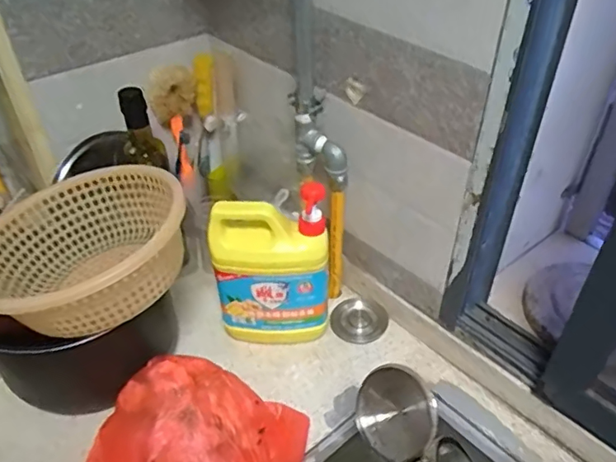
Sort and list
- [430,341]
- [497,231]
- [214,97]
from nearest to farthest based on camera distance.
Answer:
[497,231] < [430,341] < [214,97]

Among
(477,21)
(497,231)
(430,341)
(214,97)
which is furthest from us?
(214,97)

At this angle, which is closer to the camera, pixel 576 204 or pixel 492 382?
pixel 492 382

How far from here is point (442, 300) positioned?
710mm

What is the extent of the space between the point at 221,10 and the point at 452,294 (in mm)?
515

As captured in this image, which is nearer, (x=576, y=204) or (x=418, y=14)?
(x=418, y=14)

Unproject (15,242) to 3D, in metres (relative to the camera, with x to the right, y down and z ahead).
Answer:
(-0.347, 0.015, 0.676)

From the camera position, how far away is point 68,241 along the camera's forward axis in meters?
0.711

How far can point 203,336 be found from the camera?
77.8 centimetres

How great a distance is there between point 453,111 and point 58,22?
0.495 metres

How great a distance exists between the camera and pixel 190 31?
82.4 centimetres

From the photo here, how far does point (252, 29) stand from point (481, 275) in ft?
1.545

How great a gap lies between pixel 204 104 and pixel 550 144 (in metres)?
0.521

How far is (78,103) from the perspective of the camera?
0.842 meters

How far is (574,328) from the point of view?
554 mm

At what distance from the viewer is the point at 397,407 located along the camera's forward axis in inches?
19.47

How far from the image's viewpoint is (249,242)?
0.658 metres

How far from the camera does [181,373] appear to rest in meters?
0.643

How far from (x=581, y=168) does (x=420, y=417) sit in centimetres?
56.3

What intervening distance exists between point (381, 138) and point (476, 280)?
0.231m

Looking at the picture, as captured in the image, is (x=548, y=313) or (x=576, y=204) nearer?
(x=548, y=313)

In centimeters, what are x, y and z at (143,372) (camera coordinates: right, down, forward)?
(-19.2, 16.8, 64.6)

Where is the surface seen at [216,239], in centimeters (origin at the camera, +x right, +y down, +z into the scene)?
(-10.9, 1.2, 66.4)
